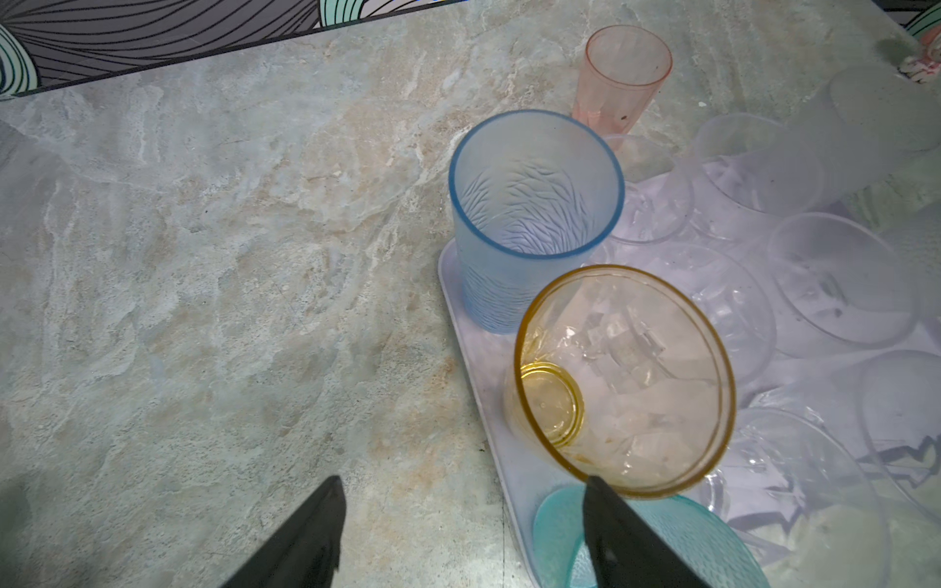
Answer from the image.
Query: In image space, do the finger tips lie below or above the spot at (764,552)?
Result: above
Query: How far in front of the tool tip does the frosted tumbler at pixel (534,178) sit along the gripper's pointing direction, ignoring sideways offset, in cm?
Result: 15.0 cm
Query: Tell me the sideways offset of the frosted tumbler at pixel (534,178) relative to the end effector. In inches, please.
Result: right: 1.8 in
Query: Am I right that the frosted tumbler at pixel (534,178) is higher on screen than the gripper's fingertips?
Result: yes
